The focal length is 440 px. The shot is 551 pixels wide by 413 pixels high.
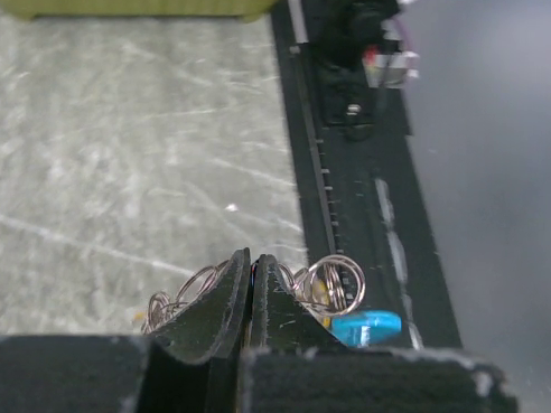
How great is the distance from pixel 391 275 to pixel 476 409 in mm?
463

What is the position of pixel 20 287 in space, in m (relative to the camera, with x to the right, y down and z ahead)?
(-0.235, 0.075, 0.401)

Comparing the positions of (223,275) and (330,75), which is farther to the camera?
(330,75)

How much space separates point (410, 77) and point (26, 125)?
456 mm

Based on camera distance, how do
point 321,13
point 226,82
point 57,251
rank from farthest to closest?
point 321,13, point 226,82, point 57,251

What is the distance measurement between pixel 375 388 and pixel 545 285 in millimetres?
578

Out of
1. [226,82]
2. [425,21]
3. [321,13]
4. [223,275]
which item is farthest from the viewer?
[425,21]

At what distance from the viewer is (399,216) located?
1.640 feet

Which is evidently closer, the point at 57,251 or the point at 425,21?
the point at 57,251

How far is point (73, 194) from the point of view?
43.8cm

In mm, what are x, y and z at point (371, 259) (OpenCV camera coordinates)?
(105, 58, 478)

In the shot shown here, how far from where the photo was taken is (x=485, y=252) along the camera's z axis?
50.9 centimetres

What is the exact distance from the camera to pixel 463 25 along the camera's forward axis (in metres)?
0.620

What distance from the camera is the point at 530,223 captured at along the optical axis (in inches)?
21.10

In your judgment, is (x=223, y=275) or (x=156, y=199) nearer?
(x=223, y=275)

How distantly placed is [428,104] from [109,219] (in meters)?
0.409

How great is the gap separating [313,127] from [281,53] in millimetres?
107

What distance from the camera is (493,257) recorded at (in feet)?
1.670

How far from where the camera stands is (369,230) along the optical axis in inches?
19.26

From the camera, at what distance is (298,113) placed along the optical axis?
0.522 m

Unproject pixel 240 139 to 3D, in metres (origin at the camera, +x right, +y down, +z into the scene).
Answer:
(-0.040, -0.075, 0.495)

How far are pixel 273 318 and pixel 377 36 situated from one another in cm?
43.2

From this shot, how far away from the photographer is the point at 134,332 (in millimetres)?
408
